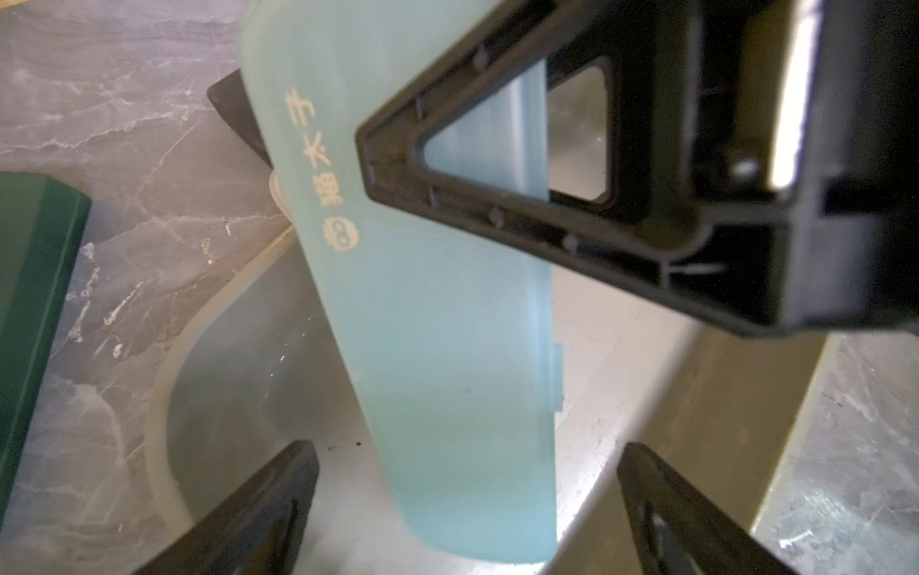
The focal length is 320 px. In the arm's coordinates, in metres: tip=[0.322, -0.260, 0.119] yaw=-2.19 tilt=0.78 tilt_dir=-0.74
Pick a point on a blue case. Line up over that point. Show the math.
Blue case: at (437, 349)
Spot straight below the gripper: (454, 448)
Offset right in the picture: about -0.008 m
Offset up in the picture: about 0.031 m
Picture right, in the arm's axes = (cos(yaw), sin(yaw)) = (cos(-2.19), sin(-2.19)) = (-0.580, -0.814)
Picture up, in the arm's axes = (-sin(yaw), cos(yaw)) = (0.814, -0.580)
Move = offset right * picture right + offset up * picture up = -0.008 * (-0.580, -0.814) + 0.031 * (0.814, -0.580) = (0.030, -0.011) m
Target = tip + move = (0.322, -0.260) + (0.030, -0.011) = (0.352, -0.271) m
Distance to move = sqrt(0.030^2 + (-0.011)^2) = 0.032 m
Lined up before moving (within 0.02 m)? 0.032 >= 0.02, so no
